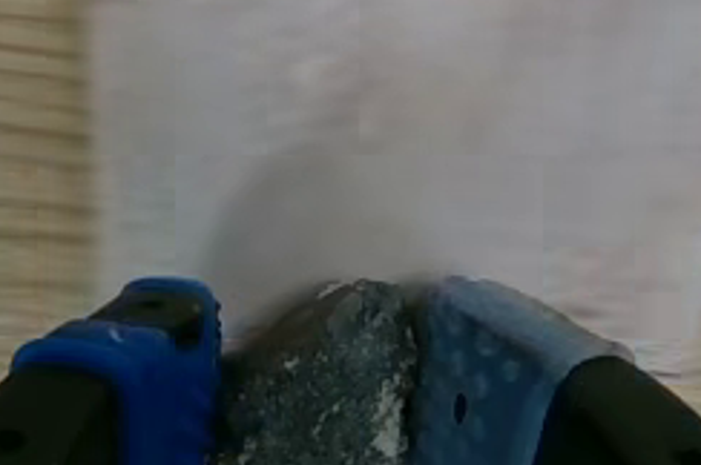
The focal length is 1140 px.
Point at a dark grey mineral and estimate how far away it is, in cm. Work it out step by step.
Pixel: (320, 391)
Edges: (223, 394), (402, 423)
Size in pixels = √((402 - 223)² + (423 - 394)²) = 181 px
True size ≈ 2.1 cm
Depth = focal length · true size / size in pixels = 1140 · 2.1 / 181 = 13.2 cm
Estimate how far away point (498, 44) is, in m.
0.100
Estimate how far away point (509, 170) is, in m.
0.105
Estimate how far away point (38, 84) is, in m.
0.122
